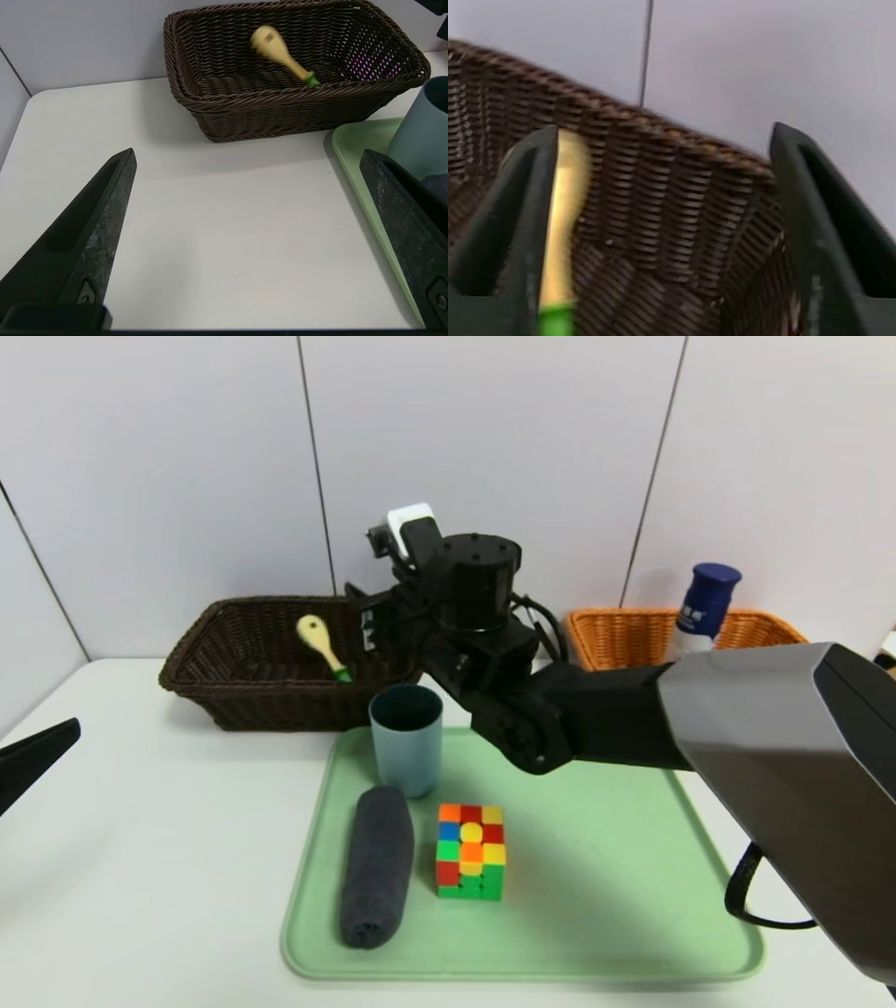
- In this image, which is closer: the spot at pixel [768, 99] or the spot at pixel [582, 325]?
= spot at pixel [768, 99]
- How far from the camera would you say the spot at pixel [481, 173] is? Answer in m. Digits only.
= 0.402
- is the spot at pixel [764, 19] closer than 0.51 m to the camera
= Yes
